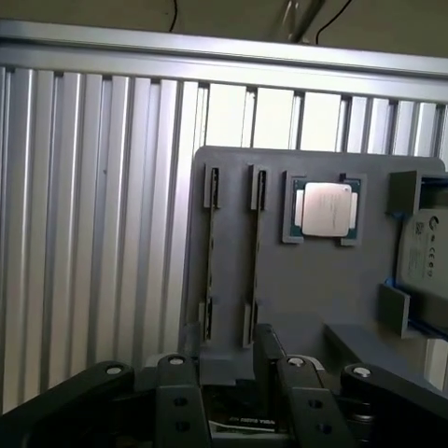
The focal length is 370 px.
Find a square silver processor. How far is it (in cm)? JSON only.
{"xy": [325, 203], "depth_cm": 28.9}
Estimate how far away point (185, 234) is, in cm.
31.1
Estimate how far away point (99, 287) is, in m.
0.315
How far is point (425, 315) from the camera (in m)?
0.264
